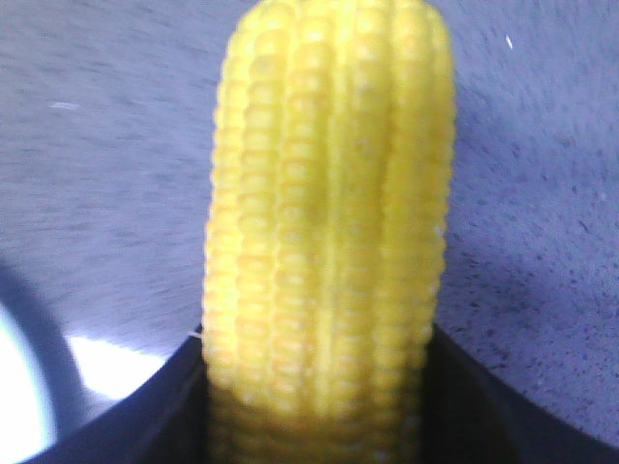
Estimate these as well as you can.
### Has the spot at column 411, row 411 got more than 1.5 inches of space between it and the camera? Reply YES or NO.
YES

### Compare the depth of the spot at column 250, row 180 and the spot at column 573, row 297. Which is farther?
I'd go with the spot at column 573, row 297.

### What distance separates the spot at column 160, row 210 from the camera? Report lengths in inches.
It's about 8.2 inches away.

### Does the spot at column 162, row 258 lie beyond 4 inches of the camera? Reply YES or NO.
YES

